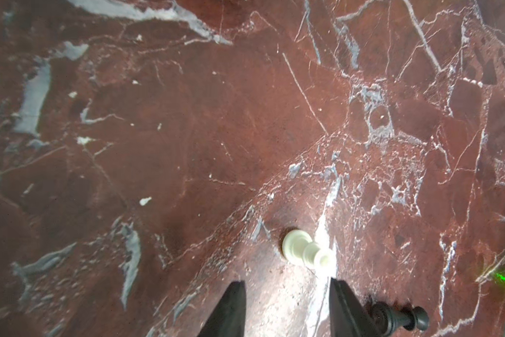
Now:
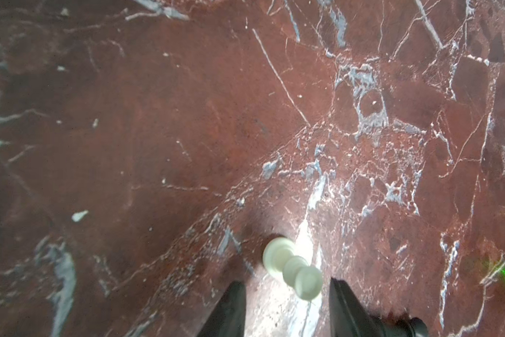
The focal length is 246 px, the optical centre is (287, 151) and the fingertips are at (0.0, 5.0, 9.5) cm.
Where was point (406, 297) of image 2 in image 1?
[409, 288]
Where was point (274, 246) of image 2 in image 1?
[292, 237]
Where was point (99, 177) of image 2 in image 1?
[161, 170]
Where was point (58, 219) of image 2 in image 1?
[129, 203]
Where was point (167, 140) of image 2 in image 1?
[214, 142]
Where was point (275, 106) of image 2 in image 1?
[299, 117]
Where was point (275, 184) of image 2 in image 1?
[299, 183]
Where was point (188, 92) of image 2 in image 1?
[231, 104]
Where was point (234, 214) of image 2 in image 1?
[265, 206]
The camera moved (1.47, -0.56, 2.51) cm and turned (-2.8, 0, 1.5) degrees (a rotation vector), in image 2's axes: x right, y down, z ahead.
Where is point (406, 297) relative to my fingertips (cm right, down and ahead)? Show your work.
Same point in image 1: (409, 288)
Lens distortion: small
Corrected for the turn = (409, 288) rotated by (2.8, 0, -1.5) degrees = (409, 270)
Parallax in y = 270 - 297 = -27 px
Pixels from centre = 270 - 151 = 119 px
Depth = (focal length * move down - pixels from centre * move ahead) / parallax = (246 * (-0.56) - 119 * 2.51) / (-27) = (-137.76 - 298.69) / (-27) = -436.45 / (-27) = 16.2 cm
Right of the camera ~ 7.9 cm
Down from the camera ~ 9.0 cm
From the fingertips = (right, down, depth) - fingertips = (7.9, 9.0, 16.2) - (0.0, 5.0, 9.5) = (7.9, 4.0, 6.7) cm
If I closed now, would that point be between the fingertips? no
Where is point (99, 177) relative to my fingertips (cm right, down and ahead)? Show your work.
Same point in image 1: (161, 170)
Lens distortion: small
Corrected for the turn = (161, 170) rotated by (2.8, 0, -1.5) degrees = (162, 161)
Parallax in x = 162 - 99 = 63 px
Pixels from centre = 162 - 287 = -125 px
Depth = (focal length * move right - pixels from centre * move ahead) / parallax = (246 * 1.47 - (-125) * 2.51) / 63 = (361.62 - (-313.75)) / 63 = 675.37 / 63 = 10.7 cm
Right of the camera = (x - centre x) * depth / focal length = (99 - 287) * 10.7 / 246 = -8.2 cm
Down from the camera = (y - centre y) * depth / focal length = (177 - 151) * 10.7 / 246 = 1.1 cm
From the fingertips = (right, down, depth) - fingertips = (-8.2, 1.1, 10.7) - (0.0, 5.0, 9.5) = (-8.2, -3.9, 1.2) cm
If I closed now, would that point be between the fingertips? no
